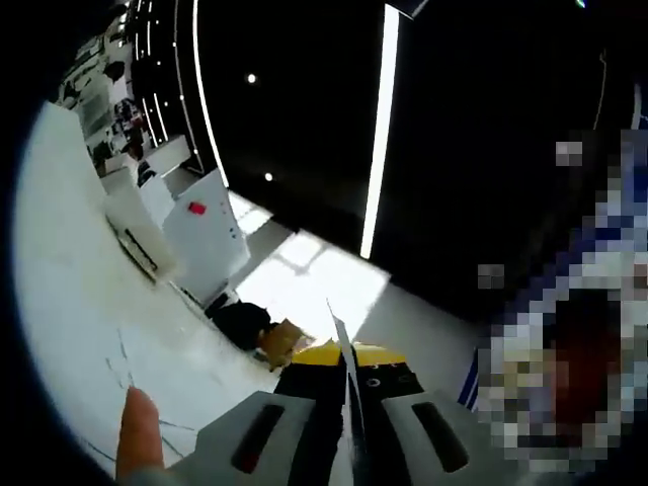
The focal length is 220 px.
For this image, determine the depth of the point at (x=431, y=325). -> 2.7 metres
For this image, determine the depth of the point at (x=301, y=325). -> 2.6 metres
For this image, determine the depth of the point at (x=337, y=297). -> 3.0 metres
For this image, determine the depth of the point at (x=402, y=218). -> 2.8 metres
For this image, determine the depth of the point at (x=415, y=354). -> 2.4 metres
